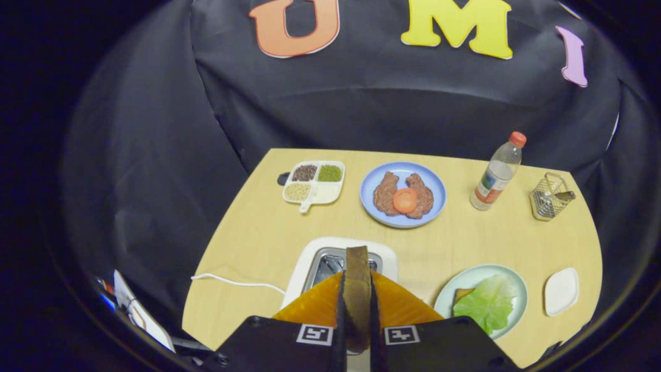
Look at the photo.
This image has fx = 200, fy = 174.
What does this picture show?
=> A gripper holds a brown slice over a white toaster on a wooden table set with food and dishes.
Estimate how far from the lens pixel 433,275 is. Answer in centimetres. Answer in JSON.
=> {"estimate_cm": 31.8}
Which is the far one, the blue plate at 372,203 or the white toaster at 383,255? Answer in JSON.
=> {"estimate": "blue plate"}
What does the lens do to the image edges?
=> Darkens and curves them, like a fisheye.
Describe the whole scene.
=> A light wooden table holds plates of food, a divided dish, a bottle with a red cap, a small wire basket and a white toaster. A gripper at the bottom holds a brown slice, possibly toast, above the toaster. Behind the table is dark fabric with large colourful letters on it.
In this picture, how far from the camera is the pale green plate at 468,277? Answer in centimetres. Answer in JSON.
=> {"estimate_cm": 27.9}
